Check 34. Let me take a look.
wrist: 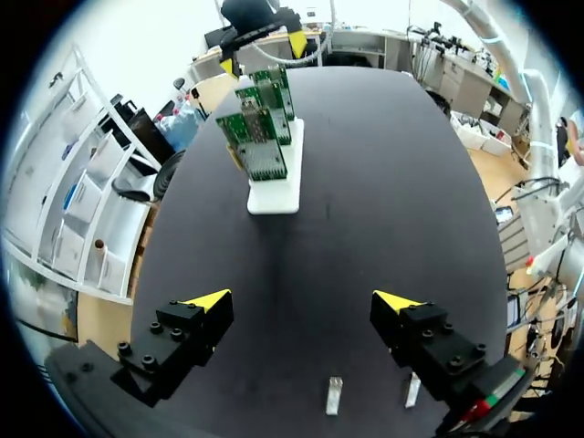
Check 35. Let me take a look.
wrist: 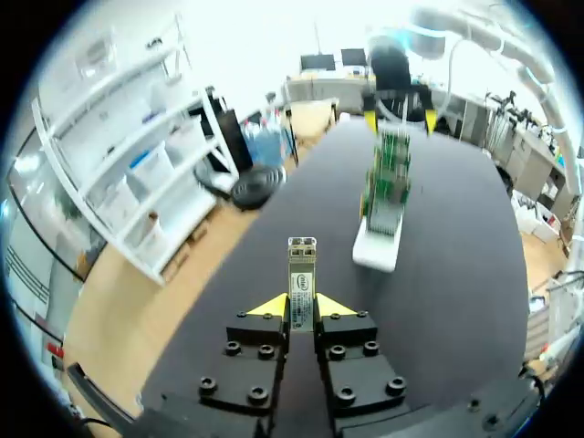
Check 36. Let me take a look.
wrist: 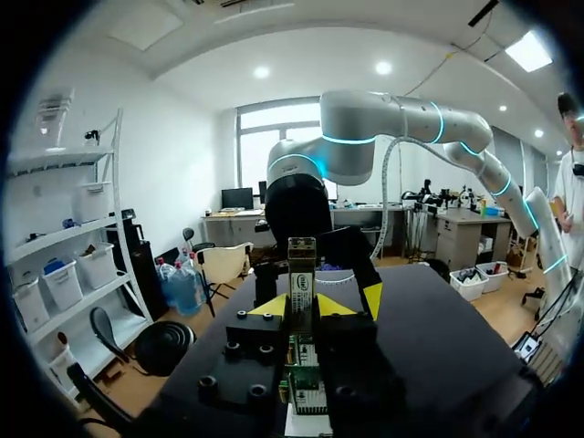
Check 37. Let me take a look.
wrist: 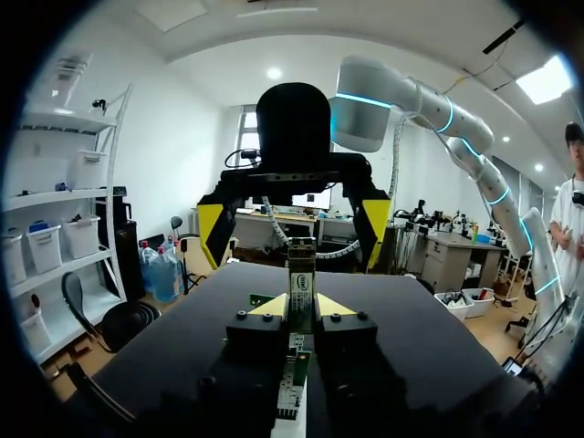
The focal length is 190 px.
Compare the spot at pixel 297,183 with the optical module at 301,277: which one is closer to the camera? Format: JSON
{"estimate": "optical module at 301,277"}
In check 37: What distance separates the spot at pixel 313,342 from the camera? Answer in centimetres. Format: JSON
{"estimate_cm": 30.1}
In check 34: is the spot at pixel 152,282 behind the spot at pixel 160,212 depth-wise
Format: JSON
{"estimate": false}
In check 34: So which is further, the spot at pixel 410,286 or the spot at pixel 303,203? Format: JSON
{"estimate": "spot at pixel 303,203"}
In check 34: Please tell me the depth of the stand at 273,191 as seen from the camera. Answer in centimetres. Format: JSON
{"estimate_cm": 28.8}
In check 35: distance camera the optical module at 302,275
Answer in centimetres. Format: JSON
{"estimate_cm": 10.3}
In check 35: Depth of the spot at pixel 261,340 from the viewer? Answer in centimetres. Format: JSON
{"estimate_cm": 7.0}
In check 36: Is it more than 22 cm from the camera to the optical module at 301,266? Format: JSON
{"estimate": false}
